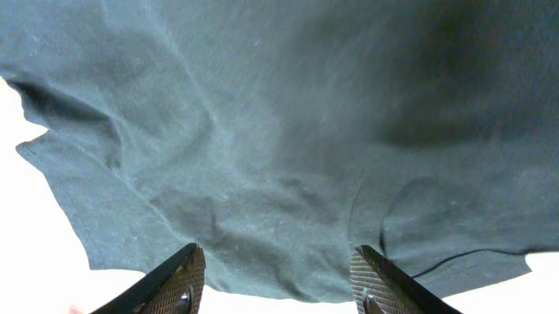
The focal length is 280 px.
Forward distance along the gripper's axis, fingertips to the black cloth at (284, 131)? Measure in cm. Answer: 8.7 centimeters
